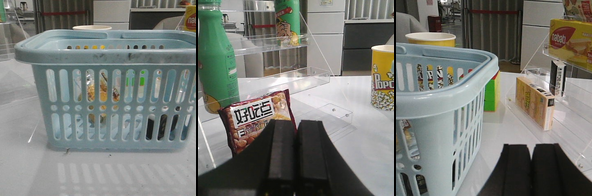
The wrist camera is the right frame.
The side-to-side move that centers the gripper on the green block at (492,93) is 9.5 cm to the left.
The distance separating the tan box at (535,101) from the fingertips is 39.3 cm.
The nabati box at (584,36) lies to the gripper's right.
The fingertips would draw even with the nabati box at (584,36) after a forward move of 38.6 cm.
